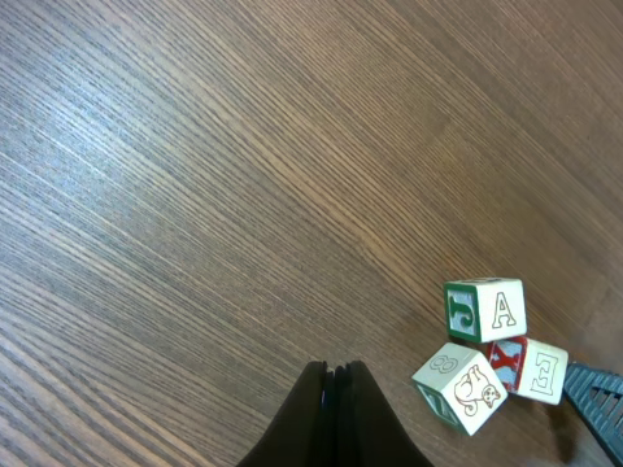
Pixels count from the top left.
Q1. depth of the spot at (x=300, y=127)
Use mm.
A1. Maybe 220 millimeters.

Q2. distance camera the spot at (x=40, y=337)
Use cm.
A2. Its depth is about 18.1 centimeters.

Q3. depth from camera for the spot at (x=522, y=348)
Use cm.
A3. The spot at (x=522, y=348) sits about 21.5 centimeters away.

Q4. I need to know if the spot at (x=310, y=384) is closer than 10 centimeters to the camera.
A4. Yep.

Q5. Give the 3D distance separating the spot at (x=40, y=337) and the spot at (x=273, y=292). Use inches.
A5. 3.9 inches

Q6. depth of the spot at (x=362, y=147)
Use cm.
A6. 22.9 centimeters.

